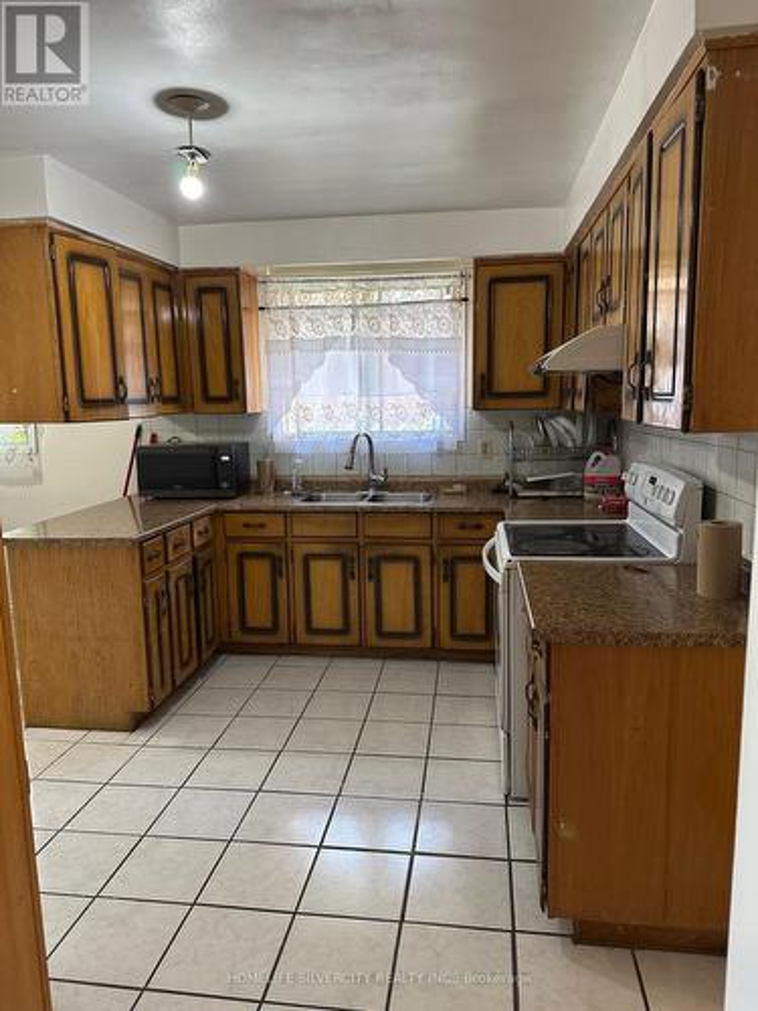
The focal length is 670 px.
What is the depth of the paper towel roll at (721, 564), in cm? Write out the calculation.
Endpoints: (718, 519), (718, 600)
Real span ≈ 20.9 cm
Span in the image = 600 − 519 = 81 px
Distance = focal length × real span / span in the image = 670 × 20.9 / 81 = 172.9 cm
